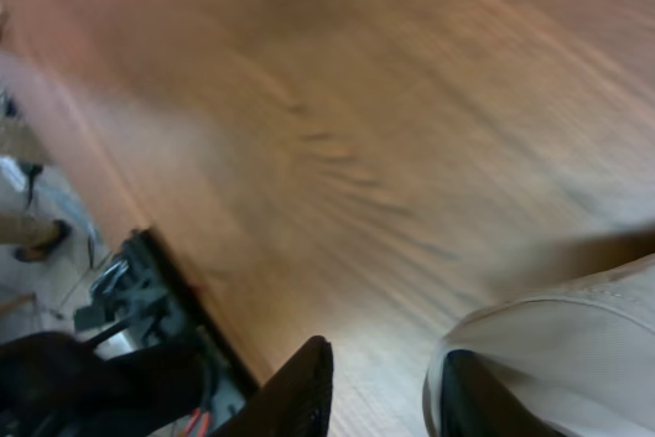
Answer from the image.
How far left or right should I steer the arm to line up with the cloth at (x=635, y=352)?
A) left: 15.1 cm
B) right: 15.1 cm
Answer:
B)
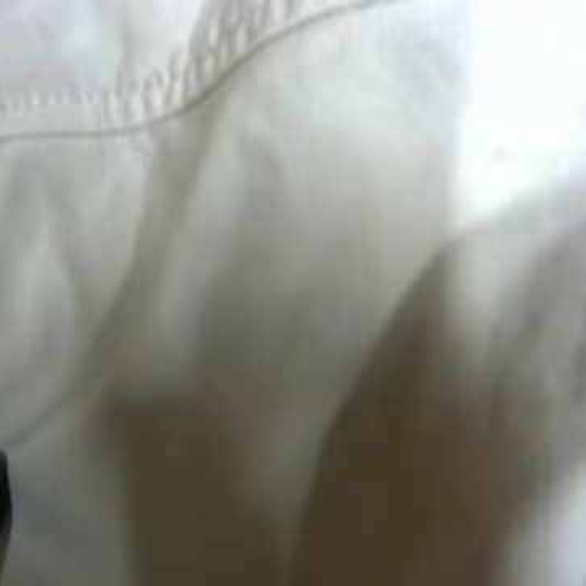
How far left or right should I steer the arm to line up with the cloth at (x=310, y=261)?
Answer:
right: 1.1 cm
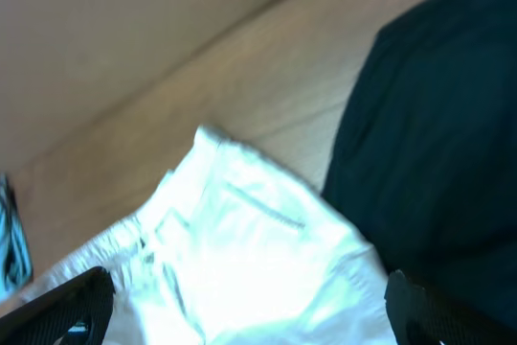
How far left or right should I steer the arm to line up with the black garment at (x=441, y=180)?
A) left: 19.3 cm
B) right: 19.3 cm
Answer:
B)
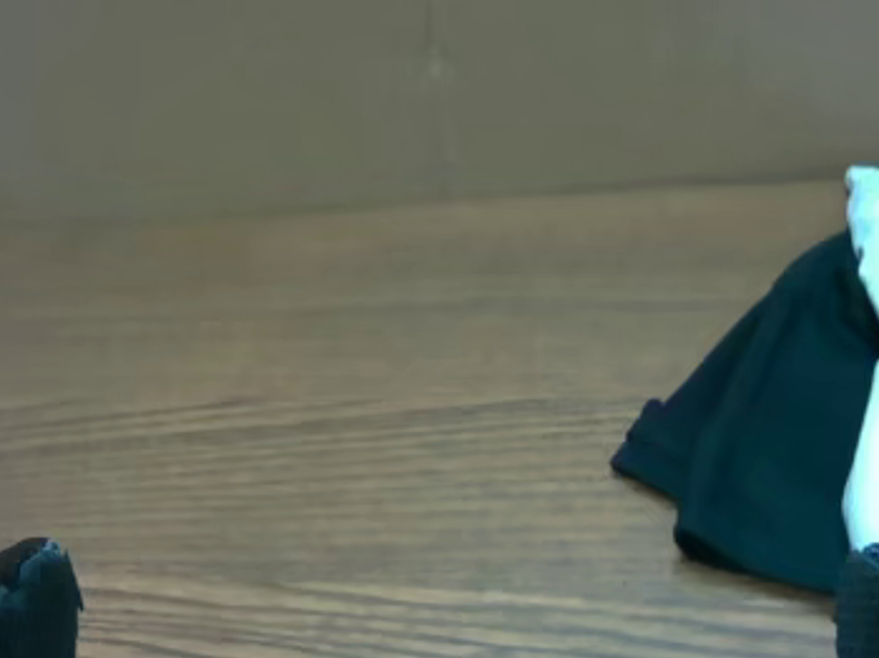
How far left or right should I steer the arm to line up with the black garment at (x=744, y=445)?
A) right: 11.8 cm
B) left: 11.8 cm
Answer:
A)
